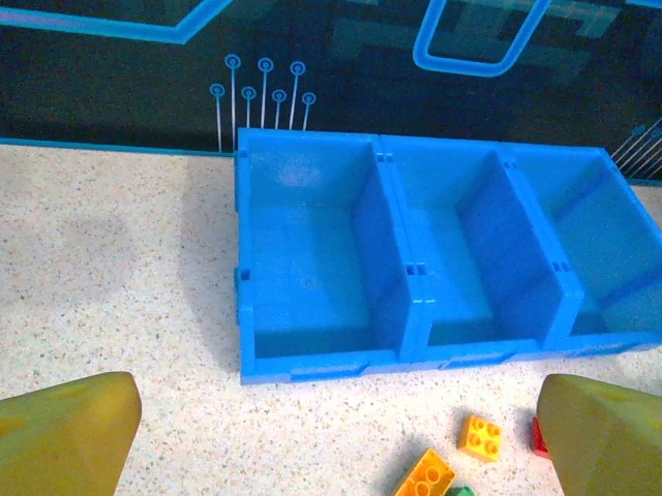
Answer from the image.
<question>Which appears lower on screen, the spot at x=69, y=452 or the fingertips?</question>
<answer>the spot at x=69, y=452</answer>
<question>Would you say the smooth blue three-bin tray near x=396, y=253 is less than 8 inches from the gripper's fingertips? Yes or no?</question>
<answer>no</answer>
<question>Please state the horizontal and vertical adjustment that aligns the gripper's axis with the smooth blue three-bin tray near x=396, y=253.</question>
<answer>right 2.2 inches and down 4.0 inches</answer>
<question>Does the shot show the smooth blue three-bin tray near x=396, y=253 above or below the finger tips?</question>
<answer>above</answer>
